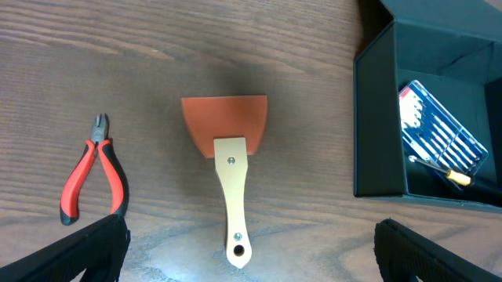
**Question:** Would choosing the orange-bladed scraper seen at (225,120) be an error if the request was for whichever of the orange-bladed scraper seen at (225,120) and the pliers seen at (98,142) is further right in the image?
**Answer:** no

**Question:** Suppose the robot picks up the orange-bladed scraper seen at (225,120), then the pliers seen at (98,142). Which way does its hand move between the picks, left or right?
**Answer:** left

**Question:** Drag the box seen at (436,47) horizontally toward the nearest side edge of the frame. Which of its sides is at the front, left or right?
**Answer:** right

**Question:** A crop window starts centred on the image; to move it farther from the box seen at (436,47), should it slide left or right?
**Answer:** left

